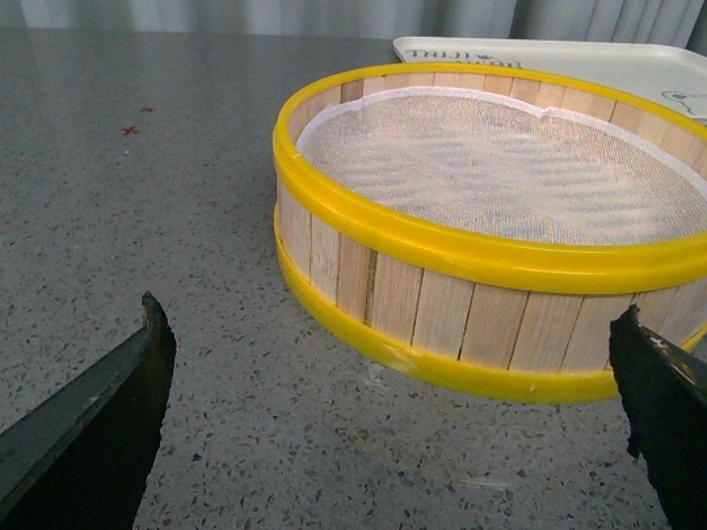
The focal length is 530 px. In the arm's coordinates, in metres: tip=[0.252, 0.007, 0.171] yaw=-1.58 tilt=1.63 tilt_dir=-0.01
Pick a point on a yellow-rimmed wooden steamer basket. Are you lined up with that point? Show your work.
Yellow-rimmed wooden steamer basket: pixel (493, 316)
Spot straight below the gripper: below the picture
Gap right in the picture: about 0.044 m
Gap up in the picture: about 0.064 m
Picture right, in the arm's axes = (cos(yaw), sin(yaw)) = (cos(-1.58), sin(-1.58)) = (-0.009, -1.000)
Picture up, in the arm's axes = (-sin(yaw), cos(yaw)) = (1.000, -0.009)
Move = gap right * picture right + gap up * picture up = 0.044 * (-0.009, -1.000) + 0.064 * (1.000, -0.009) = (0.064, -0.045) m
Goal = tip + move = (0.252, 0.007) + (0.064, -0.045) = (0.316, -0.038) m
Distance to move = sqrt(0.064^2 + (-0.045)^2) = 0.078 m
Lined up (within 0.02 m)? 0.078 >= 0.02, so no
